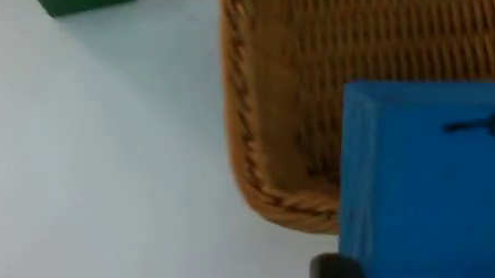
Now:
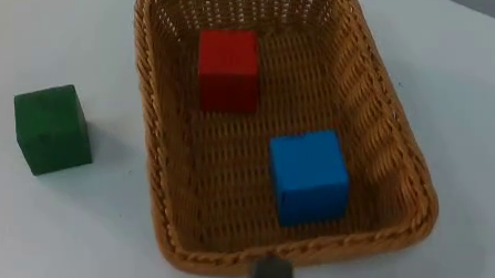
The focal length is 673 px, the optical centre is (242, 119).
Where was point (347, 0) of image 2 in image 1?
out of view
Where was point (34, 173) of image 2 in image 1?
[50, 12]
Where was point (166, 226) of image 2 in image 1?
[248, 143]
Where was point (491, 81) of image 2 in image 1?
out of view
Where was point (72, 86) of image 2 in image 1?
out of view
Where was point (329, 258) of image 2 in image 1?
out of view
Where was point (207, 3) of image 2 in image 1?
out of view
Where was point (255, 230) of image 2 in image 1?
hidden
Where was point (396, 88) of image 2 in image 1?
out of view
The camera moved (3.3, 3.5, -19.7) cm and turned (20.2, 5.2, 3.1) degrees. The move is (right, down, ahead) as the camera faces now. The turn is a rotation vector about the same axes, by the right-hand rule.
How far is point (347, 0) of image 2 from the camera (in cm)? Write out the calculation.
Same point in image 1: out of view, so can't triangulate
Estimated depth ~ 59.5 cm
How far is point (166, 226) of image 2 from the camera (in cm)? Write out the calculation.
Same point in image 1: (248, 143)
Lens distortion: small
With the camera's turn undone = (248, 143) rotated by (-20.2, -5.2, -3.1) degrees = (192, 396)
Parallax in y = 396 - 226 = 170 px
Pixels from centre = 396 - 119 = 277 px
Depth = (focal length * move down - pixels from centre * move ahead) / parallax = (673 * 3.5 - 277 * (-19.7)) / 170 = (2355.5 - (-5456.9)) / 170 = 7812.4 / 170 = 46.0 cm
